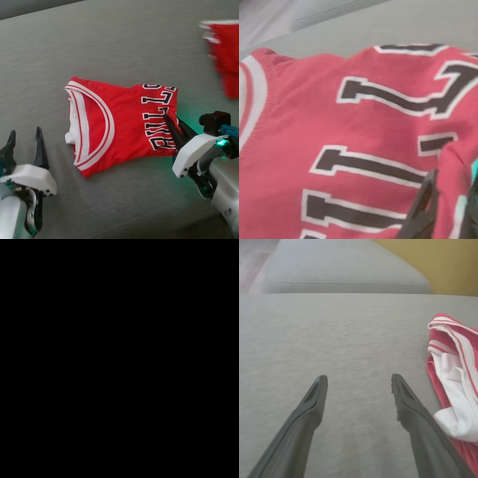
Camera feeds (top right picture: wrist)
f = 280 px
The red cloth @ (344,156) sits 12 cm from the camera.
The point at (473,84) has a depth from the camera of 10 cm.
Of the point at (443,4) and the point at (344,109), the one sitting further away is the point at (443,4).
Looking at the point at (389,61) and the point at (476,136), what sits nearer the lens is the point at (476,136).
